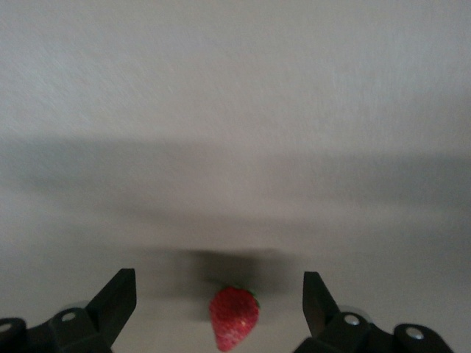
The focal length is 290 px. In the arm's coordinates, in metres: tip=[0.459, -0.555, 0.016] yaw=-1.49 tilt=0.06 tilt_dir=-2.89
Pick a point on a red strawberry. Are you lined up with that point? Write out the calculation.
Red strawberry: pixel (234, 307)
Spot straight below the gripper: (221, 269)
Gap right in the picture ≈ 0.008 m
Gap up in the picture ≈ -0.018 m
Picture right, in the arm's axes = (cos(yaw), sin(yaw)) = (cos(-1.49), sin(-1.49)) = (0.081, -0.997)
Picture up, in the arm's axes = (-sin(yaw), cos(yaw)) = (0.997, 0.081)
Move = gap right × picture right + gap up × picture up = 0.008 × (0.081, -0.997) + (-0.018) × (0.997, 0.081) = (-0.017, -0.009) m
Goal = tip + move = (0.459, -0.555) + (-0.017, -0.009) = (0.442, -0.564) m
Length of the move = √((-0.017)² + (-0.009)²) = 0.019 m
Lined up (within 0.02 m)? 0.019 < 0.02, so yes
